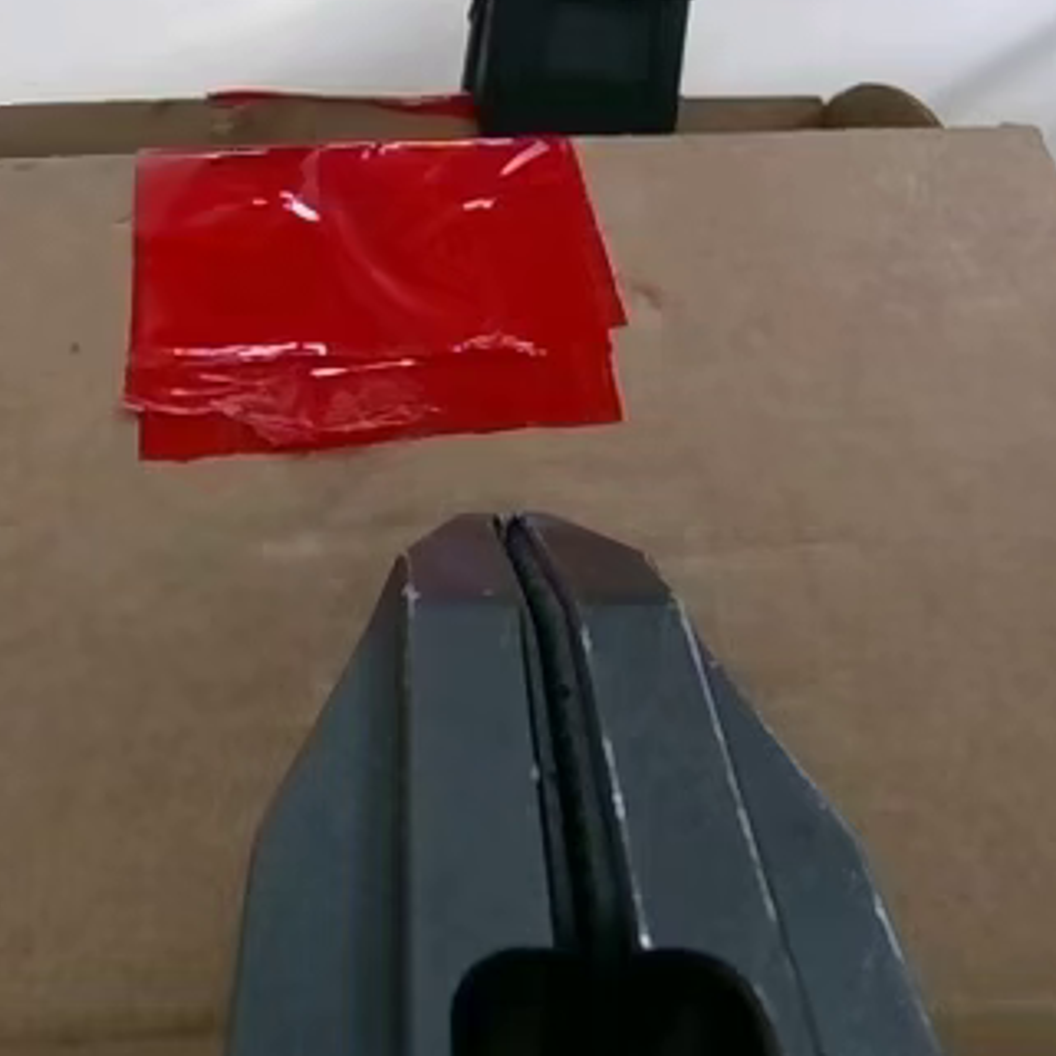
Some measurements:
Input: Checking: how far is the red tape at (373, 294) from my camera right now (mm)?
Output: 123 millimetres
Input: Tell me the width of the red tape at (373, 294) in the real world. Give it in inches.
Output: 1.8 inches
